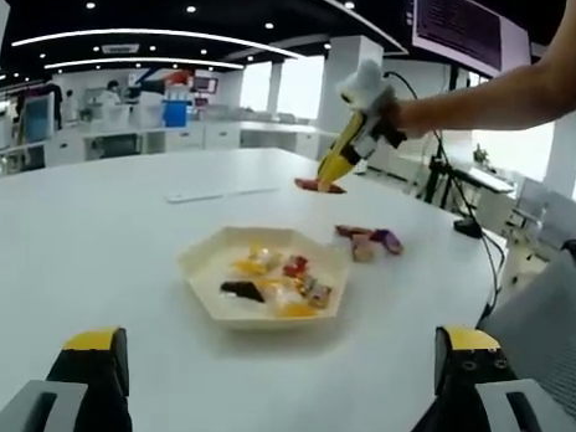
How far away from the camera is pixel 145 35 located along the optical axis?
4.05 metres

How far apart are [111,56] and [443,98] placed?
7.23 m

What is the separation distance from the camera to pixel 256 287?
0.31 meters

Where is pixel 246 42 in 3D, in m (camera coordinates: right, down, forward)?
(-0.844, -3.665, 4.636)

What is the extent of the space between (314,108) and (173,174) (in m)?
4.89

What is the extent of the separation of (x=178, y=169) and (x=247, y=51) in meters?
5.66

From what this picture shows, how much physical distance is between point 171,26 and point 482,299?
5.75 m

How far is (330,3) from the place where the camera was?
2529 millimetres

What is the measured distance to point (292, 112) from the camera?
5.34 metres

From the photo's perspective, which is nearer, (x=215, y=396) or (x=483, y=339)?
(x=483, y=339)

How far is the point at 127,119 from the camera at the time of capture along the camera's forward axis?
6.371 feet

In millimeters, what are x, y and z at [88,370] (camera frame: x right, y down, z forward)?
(-66, 52, 57)

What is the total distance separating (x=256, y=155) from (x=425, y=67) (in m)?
4.60

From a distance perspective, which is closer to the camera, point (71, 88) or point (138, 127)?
point (138, 127)

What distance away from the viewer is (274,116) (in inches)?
182.13

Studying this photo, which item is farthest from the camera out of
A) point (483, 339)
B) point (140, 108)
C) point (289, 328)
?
point (140, 108)

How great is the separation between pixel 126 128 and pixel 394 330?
98.82 inches

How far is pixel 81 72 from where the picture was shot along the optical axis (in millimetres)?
4302

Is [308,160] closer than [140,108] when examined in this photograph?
Yes

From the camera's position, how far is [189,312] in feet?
0.87

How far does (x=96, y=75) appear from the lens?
4.59 m

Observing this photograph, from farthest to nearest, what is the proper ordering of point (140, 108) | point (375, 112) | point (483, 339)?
point (140, 108) > point (375, 112) > point (483, 339)

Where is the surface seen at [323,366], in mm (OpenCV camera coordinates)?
(35, 145, 223)
